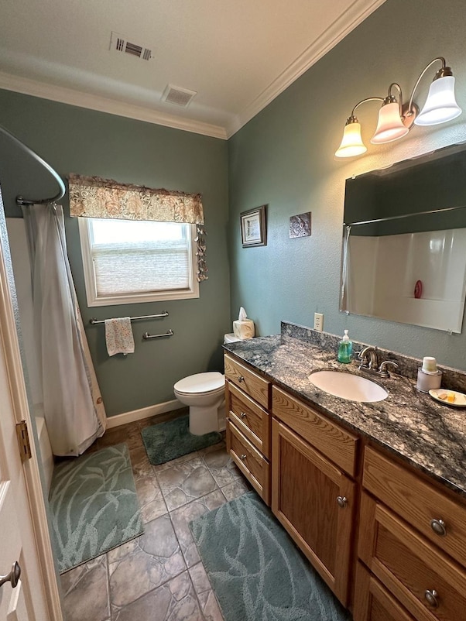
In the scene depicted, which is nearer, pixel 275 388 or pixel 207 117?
pixel 275 388

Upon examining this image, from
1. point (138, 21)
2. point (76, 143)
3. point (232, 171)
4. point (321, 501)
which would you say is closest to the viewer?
point (321, 501)

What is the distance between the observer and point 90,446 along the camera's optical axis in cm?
218

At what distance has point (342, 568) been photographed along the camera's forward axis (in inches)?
41.5

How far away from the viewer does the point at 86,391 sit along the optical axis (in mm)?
2081

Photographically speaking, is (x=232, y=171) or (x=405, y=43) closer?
(x=405, y=43)

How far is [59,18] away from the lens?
1.33 metres

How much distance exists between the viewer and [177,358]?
262 centimetres

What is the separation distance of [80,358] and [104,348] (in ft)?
0.91

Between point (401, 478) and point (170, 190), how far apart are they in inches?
95.6

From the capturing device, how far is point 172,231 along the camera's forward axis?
245 centimetres

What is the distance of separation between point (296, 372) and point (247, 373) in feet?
1.02

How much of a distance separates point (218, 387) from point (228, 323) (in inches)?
33.1

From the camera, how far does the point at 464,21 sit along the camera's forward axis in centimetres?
97

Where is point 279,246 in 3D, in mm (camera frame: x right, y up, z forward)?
(354, 494, 2025)

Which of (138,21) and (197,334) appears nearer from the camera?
(138,21)

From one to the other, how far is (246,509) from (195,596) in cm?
47

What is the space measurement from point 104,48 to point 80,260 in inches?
53.6

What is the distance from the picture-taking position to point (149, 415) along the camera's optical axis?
2574mm

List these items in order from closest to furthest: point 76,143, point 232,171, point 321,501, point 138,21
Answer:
point 321,501 < point 138,21 < point 76,143 < point 232,171

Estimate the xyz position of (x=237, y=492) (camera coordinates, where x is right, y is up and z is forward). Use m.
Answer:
(0.03, -1.17, 1.73)

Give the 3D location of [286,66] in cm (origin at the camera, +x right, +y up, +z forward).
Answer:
(35, 157, 167)

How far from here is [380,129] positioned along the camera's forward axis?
3.75ft
